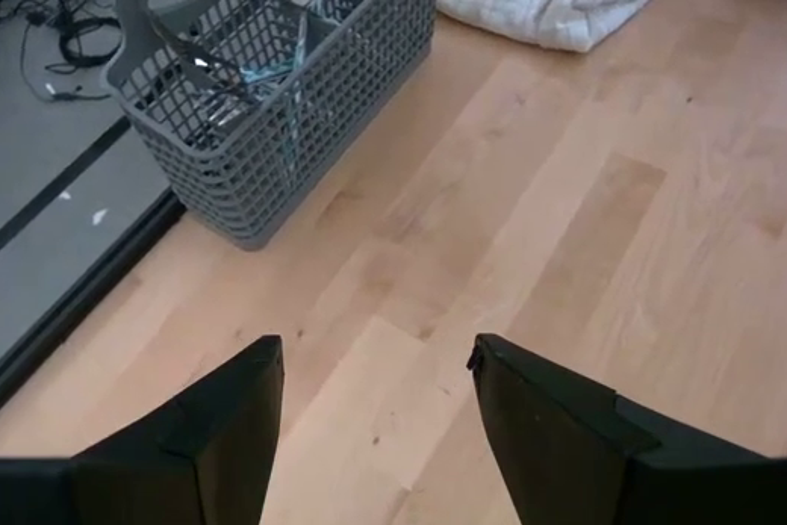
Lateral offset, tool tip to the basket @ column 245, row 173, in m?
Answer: 0.073 metres left.
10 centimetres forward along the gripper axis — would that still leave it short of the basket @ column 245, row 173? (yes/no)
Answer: Yes.
